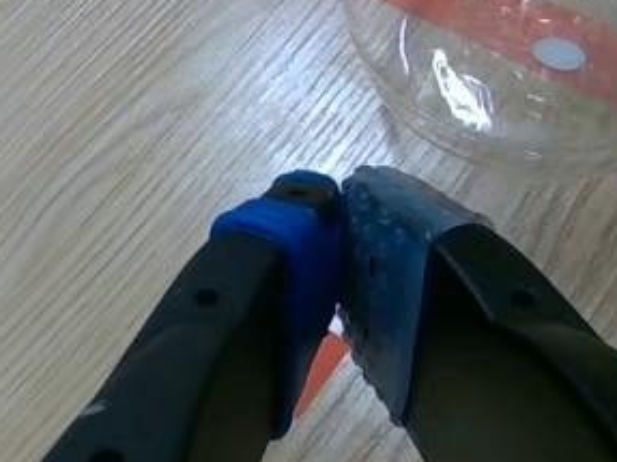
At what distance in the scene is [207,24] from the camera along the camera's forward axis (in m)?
0.235

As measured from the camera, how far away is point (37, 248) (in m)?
0.214

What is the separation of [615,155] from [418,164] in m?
0.043

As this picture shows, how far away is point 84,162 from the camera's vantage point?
223 mm

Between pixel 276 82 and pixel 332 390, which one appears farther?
pixel 276 82

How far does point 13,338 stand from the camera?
20.3cm

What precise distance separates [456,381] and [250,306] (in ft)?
0.083

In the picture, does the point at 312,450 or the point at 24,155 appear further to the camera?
the point at 24,155

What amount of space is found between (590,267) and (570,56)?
0.055 meters

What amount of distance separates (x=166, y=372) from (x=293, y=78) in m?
0.151

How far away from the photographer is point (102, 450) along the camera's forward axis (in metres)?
0.069

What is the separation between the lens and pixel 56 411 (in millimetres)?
191

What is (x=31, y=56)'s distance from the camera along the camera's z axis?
0.246 m

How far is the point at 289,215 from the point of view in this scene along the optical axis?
0.361ft

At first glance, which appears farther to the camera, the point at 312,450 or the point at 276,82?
the point at 276,82

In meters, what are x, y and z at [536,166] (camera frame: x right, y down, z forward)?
(0.051, -0.015, 0.191)

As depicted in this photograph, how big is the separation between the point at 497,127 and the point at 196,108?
0.078m

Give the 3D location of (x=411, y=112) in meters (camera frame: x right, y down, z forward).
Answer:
(0.025, -0.029, 0.205)

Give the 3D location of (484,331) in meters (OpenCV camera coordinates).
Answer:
(0.018, 0.010, 0.089)

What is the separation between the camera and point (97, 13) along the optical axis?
24.8 centimetres

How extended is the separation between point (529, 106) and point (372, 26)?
0.048 m
